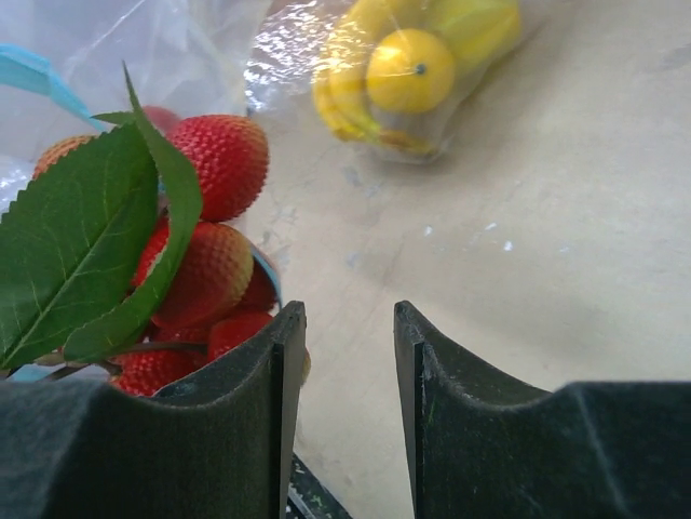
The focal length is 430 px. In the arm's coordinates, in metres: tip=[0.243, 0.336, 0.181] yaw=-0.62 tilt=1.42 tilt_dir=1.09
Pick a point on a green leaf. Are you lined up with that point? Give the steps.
Green leaf: at (76, 231)
Where the gripper would land if lowered vertically: (539, 381)
Gap right in the image ≈ -0.024 m
Gap up in the image ≈ 0.006 m
Image right, in the arm's axes = (cos(yaw), sin(yaw)) = (cos(-0.62), sin(-0.62)) = (0.814, -0.581)
Image up, in the arm's axes = (-sin(yaw), cos(yaw)) = (0.581, 0.814)
Move = gap right × image right + gap up × image up = -0.024 × (0.814, -0.581) + 0.006 × (0.581, 0.814) = (-0.016, 0.019) m
Target = tip + move = (0.243, 0.336) + (-0.016, 0.019) = (0.227, 0.355) m
Distance to move = √((-0.016)² + 0.019²) = 0.025 m
Lined up (within 0.02 m)? 0.025 ≥ 0.02, so no
